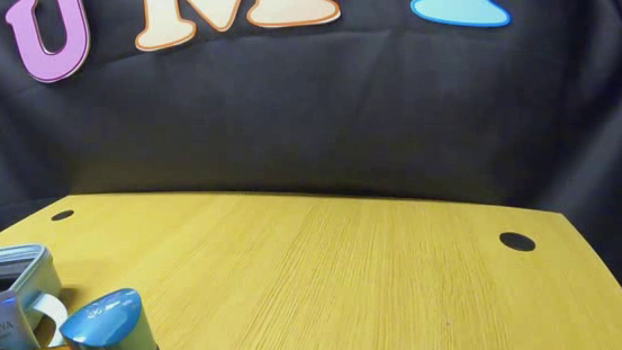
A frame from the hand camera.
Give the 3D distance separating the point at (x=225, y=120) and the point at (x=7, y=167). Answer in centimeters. 70.6cm
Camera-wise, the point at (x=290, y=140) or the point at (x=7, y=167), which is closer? the point at (x=290, y=140)
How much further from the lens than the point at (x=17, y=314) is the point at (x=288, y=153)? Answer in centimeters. 49.7cm
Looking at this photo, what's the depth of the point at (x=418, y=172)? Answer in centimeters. 63.6cm
